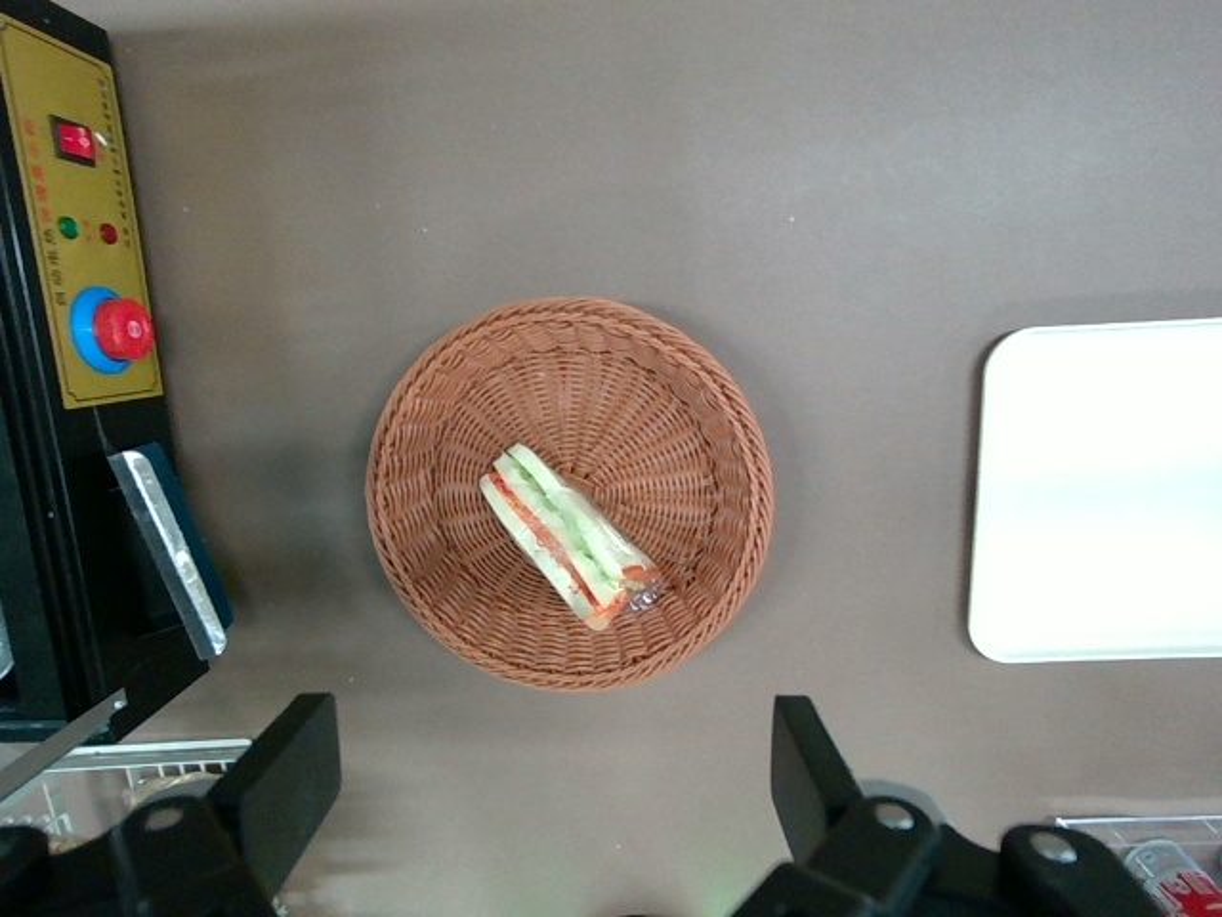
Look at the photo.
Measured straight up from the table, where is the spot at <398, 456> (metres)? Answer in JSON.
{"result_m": 0.043}
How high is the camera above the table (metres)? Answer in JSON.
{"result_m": 0.562}
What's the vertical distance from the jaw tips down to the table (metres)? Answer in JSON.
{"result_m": 0.417}
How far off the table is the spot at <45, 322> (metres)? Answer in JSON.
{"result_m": 0.115}
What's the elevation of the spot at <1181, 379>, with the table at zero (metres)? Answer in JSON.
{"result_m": 0.000}
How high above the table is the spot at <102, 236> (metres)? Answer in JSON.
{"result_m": 0.051}
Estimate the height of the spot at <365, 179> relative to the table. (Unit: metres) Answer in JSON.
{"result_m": 0.000}
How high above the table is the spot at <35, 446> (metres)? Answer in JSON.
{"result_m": 0.134}
